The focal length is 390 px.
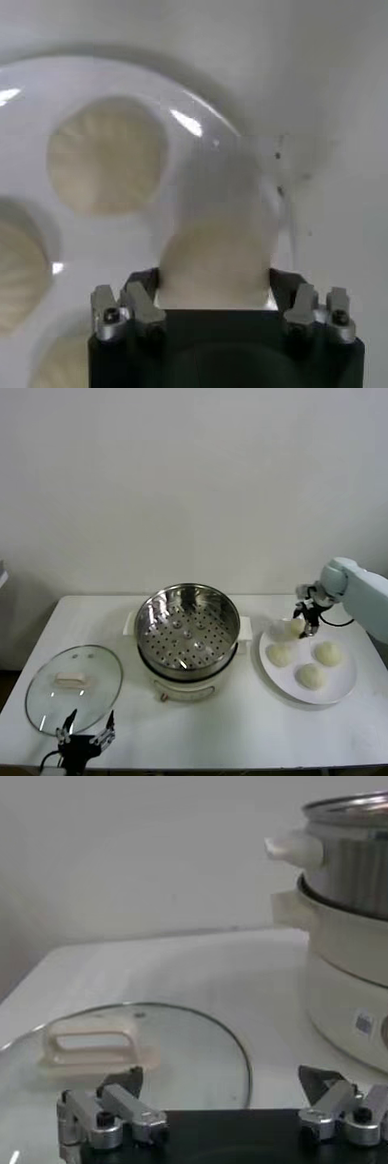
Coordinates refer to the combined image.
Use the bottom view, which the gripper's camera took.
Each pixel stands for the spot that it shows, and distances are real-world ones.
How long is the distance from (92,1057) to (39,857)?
45.2 cm

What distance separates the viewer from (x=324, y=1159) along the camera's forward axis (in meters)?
0.13

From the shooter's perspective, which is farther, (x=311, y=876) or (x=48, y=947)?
(x=48, y=947)

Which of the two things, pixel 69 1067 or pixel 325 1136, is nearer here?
pixel 325 1136

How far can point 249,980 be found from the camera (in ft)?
1.74

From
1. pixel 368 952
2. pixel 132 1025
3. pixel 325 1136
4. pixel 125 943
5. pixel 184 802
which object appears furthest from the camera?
pixel 125 943

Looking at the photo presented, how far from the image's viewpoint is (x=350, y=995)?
33.0 centimetres

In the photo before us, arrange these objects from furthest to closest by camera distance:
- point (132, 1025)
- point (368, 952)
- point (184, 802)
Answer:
point (184, 802) → point (132, 1025) → point (368, 952)

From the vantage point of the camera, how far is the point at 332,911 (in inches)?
12.56

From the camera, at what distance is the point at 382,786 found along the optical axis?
23.67 inches

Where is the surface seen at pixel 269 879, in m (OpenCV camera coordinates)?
(0.130, -0.155, 0.671)

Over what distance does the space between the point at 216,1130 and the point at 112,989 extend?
1.387 feet

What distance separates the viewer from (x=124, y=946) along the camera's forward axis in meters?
0.70

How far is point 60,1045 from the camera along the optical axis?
0.37m

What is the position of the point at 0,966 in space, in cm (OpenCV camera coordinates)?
(-38.2, -0.7, 77.0)

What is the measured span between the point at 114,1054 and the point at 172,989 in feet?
0.61

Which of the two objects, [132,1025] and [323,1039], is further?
[323,1039]

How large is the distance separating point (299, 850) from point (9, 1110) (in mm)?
345

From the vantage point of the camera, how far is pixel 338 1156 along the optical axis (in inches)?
5.30

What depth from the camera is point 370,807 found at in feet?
1.44

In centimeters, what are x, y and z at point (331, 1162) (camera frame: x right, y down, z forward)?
(4.8, 6.7, 13.2)

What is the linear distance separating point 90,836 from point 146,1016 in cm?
35.7

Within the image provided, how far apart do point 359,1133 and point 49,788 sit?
0.67m
